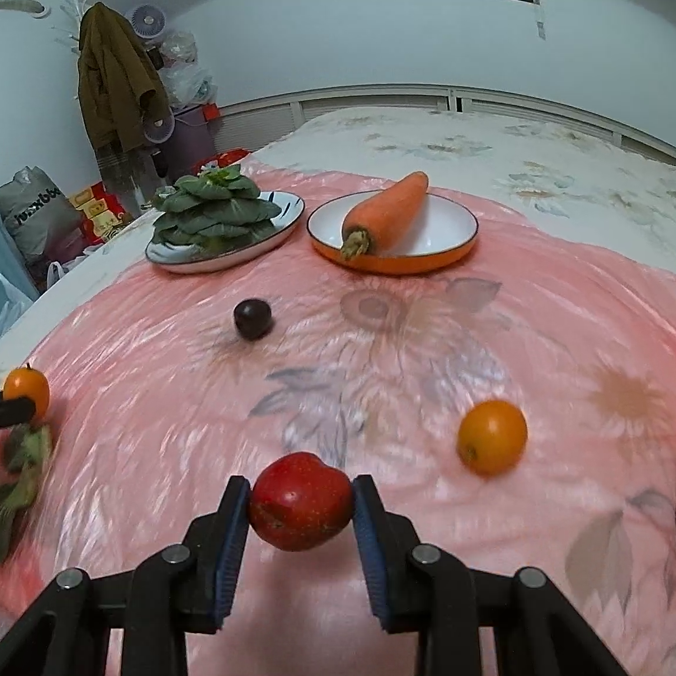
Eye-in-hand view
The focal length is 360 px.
[request] If the arm on the image's left takes whichever of the two is further left, which does it take, the small orange at pixel (494,433) or the red apple?
A) the small orange
B) the red apple
[reply] B
[request] Cutting the photo along a vertical line between the red apple and the small orange at pixel (494,433), which half, right or left, would the small orange at pixel (494,433) end up in?
A) left
B) right
[reply] B
[request] If this photo were converted to a disparity image with closer points shown lighter, which would be darker, the small orange at pixel (494,433) or the red apple?
A) the small orange
B) the red apple
[reply] A
